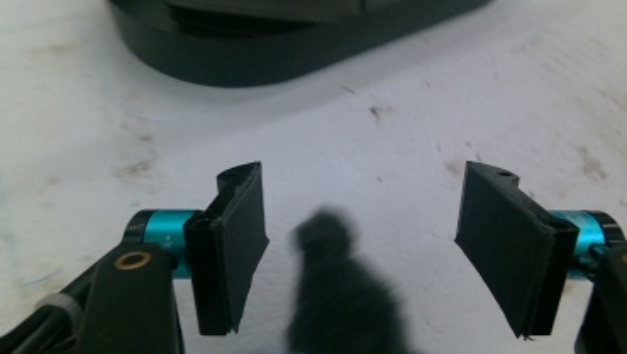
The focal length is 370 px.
From this vantage point, how far off is the point at (239,154)?
Around 17.5 cm.
what's the gap in depth from the point at (407,166) to the point at (609,38)
Around 7.4 cm.
Along the viewing direction, how far away is the point at (473,214)?
Around 10.4 cm.
Depth-wise, which is further back, the point at (448,197) or the point at (619,273)?
The point at (448,197).
What's the camera's distance to the point at (129,249)?
Around 7.3 cm.
